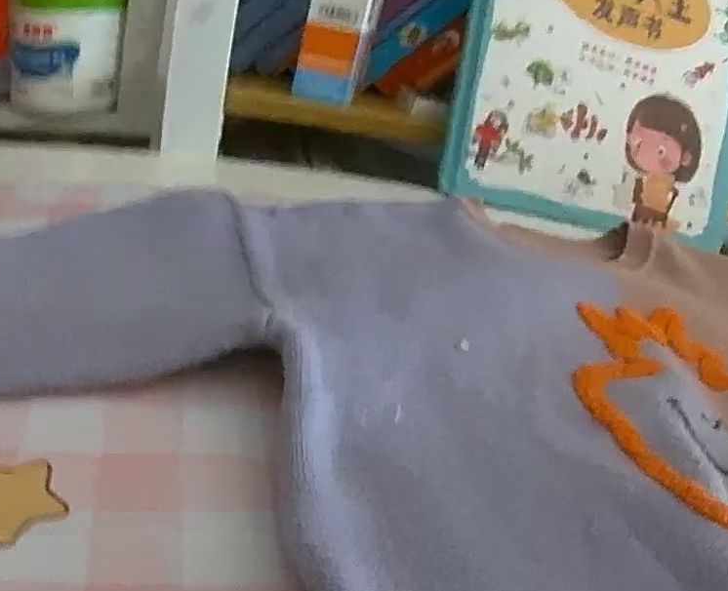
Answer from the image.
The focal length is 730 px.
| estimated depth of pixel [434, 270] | 35.8cm |
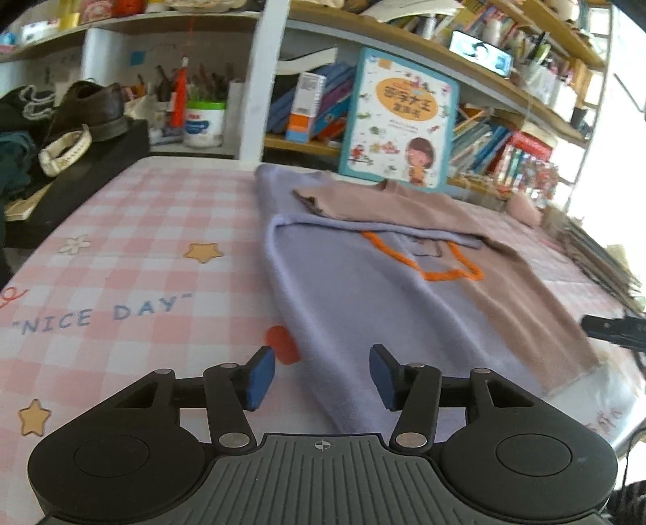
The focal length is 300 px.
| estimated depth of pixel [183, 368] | 16.1cm |
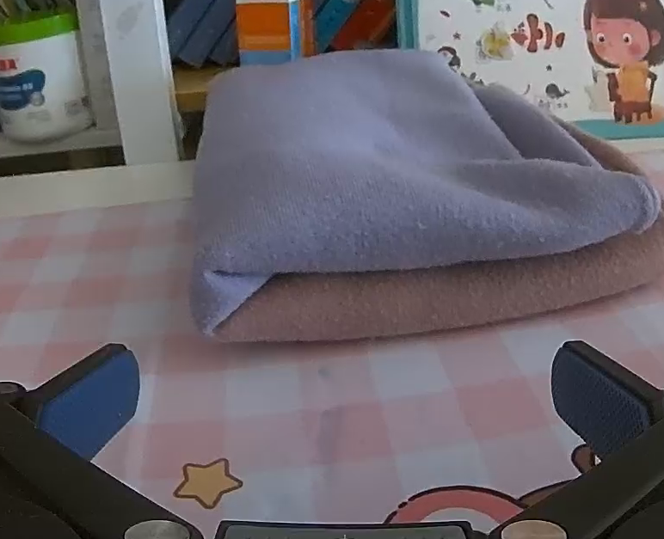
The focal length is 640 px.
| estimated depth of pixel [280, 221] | 21.4cm |
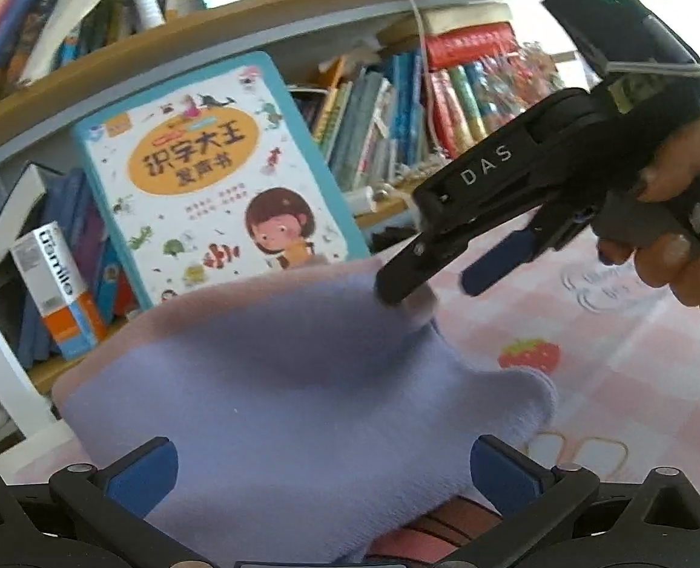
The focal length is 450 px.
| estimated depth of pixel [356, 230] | 49.9cm |
